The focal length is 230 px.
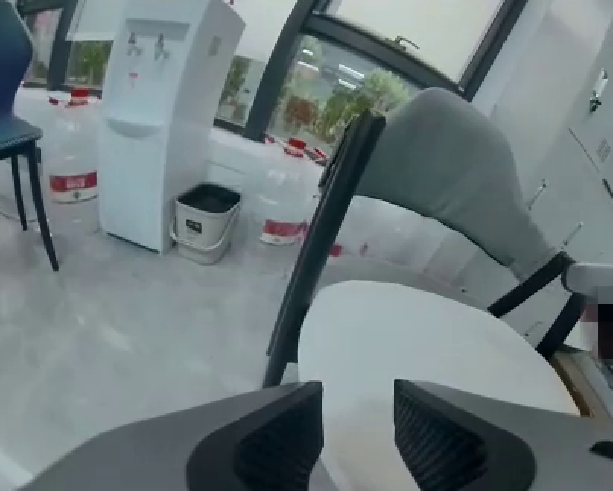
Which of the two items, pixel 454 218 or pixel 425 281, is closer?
pixel 425 281

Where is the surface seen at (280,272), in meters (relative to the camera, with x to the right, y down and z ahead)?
(-0.109, 0.112, 0.963)

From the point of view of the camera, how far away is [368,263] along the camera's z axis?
1.296 feet

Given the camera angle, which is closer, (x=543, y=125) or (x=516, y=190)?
(x=516, y=190)

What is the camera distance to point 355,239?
88.4 centimetres

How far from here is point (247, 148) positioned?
1046mm

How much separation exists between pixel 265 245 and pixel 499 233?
763 millimetres

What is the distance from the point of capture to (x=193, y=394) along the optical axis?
0.531 m

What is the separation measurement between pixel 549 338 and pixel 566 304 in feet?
0.249

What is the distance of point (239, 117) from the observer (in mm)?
1255

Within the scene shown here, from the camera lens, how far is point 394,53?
3.092ft

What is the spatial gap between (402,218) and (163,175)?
84.1cm

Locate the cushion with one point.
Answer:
(409, 339)

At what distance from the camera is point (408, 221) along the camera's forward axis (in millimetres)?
820

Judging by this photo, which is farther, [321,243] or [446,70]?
[446,70]

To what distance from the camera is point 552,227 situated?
519 millimetres

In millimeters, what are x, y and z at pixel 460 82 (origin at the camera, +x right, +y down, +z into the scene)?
(774, -923, 938)

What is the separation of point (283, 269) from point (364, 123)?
0.835 m
